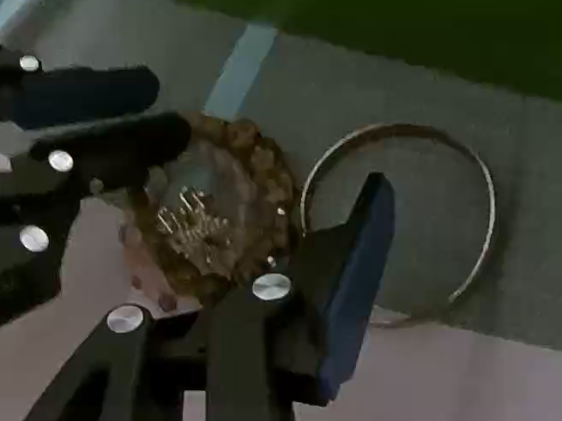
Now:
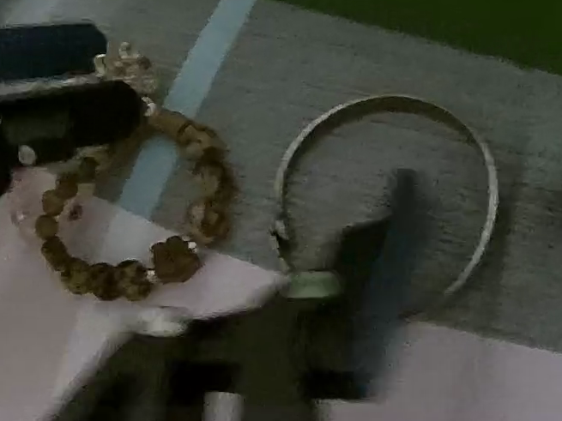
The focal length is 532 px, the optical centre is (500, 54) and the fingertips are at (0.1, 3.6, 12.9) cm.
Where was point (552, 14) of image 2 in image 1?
[545, 50]
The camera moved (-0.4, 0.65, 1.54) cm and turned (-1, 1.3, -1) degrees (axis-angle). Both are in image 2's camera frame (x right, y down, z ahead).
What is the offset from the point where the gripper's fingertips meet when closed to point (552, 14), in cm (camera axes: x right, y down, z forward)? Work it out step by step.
Match in image 1: (545, 50)
Lens distortion: small
With the camera's turn undone = (545, 50) rotated by (1, -1.3, 1) degrees = (533, 41)
Shift in y = 41 - 14 = 27 px
Pixels from centre = 41 - 54 = -13 px
Depth = (focal length * move down - pixels from centre * move ahead) / shift = (532 * 0.65 - (-13) * 1.54) / 27 = (345.8 - (-20.02)) / 27 = 365.82 / 27 = 13.5 cm
Right of the camera = (x - centre x) * depth / focal length = (552 - 500) * 13.5 / 532 = 1.3 cm
Down from the camera = (y - centre y) * depth / focal length = (14 - 54) * 13.5 / 532 = -1.0 cm
Offset = (right, down, depth) - fingertips = (1.3, -1.0, 13.5) - (0.1, 3.6, 12.9) = (1.2, -4.6, 0.6) cm
Between the fingers? no
